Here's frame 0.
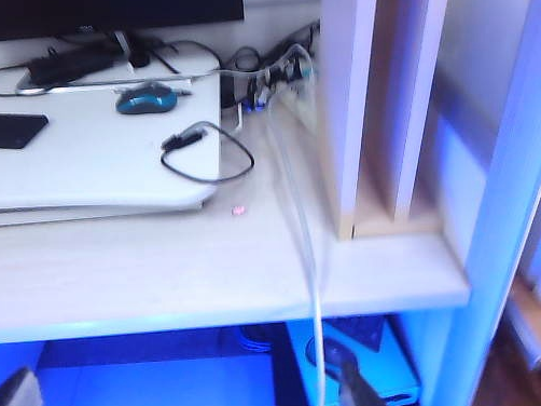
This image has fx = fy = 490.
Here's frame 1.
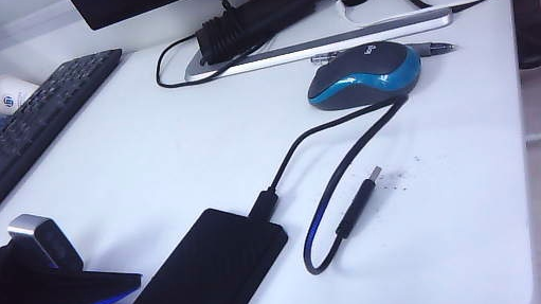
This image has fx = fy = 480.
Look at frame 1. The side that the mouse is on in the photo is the right.
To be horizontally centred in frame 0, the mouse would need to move right.
